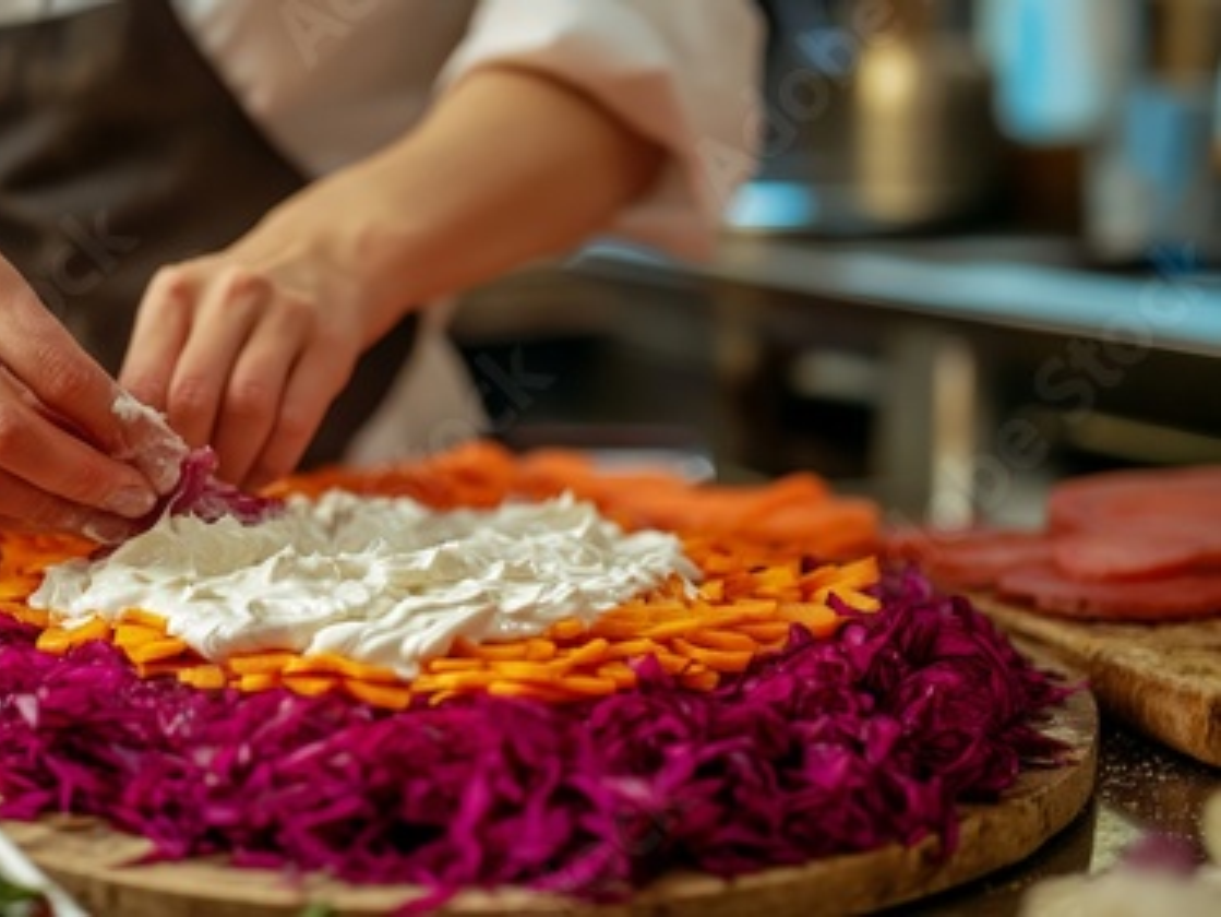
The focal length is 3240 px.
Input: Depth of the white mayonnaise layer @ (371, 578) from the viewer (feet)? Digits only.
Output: 3.8
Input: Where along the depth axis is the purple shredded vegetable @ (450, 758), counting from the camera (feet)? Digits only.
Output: 3.4
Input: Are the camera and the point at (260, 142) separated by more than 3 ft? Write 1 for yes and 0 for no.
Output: 1
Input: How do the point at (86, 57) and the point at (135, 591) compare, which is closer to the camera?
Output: point at (135, 591)
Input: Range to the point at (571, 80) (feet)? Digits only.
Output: 4.9
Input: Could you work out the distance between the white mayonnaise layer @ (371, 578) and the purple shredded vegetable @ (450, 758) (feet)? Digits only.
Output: 0.5
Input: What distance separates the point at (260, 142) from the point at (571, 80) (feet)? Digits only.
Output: 0.6
